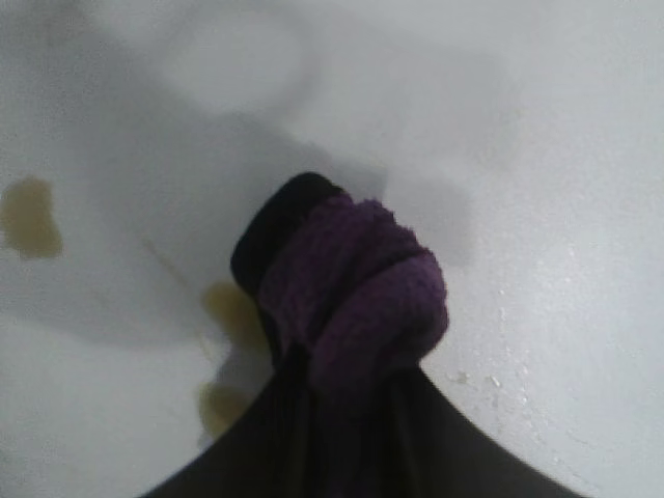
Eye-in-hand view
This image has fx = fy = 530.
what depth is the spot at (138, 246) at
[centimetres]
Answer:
15.0
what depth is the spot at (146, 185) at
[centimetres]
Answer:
14.7
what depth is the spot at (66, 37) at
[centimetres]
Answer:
13.9
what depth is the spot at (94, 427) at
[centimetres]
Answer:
16.0
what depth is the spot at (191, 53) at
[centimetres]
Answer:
14.1
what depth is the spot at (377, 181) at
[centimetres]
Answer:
14.7
